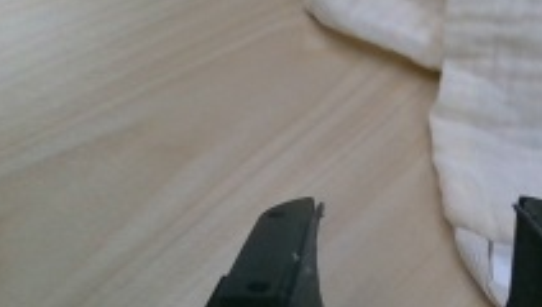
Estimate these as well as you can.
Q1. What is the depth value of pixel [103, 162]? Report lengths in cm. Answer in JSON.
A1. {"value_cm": 17.3}

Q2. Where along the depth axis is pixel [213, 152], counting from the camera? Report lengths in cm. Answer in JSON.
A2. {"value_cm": 17.9}

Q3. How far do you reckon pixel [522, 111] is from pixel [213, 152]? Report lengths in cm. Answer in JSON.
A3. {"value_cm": 11.2}

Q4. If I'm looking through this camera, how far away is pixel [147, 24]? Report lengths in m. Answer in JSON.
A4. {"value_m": 0.211}

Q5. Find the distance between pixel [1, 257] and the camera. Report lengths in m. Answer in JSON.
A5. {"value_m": 0.152}

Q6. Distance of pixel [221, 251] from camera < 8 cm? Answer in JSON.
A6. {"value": false}

